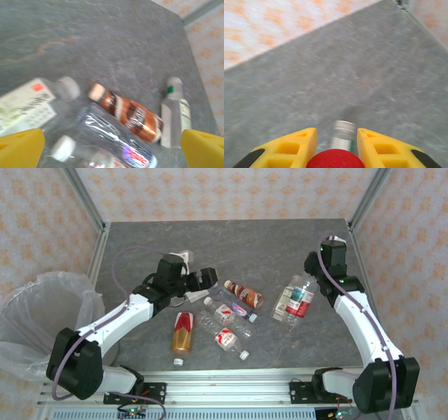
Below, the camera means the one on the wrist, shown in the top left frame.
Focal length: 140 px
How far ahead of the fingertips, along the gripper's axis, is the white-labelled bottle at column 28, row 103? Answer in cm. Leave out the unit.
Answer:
7.3
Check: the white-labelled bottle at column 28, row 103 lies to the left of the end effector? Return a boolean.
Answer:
true
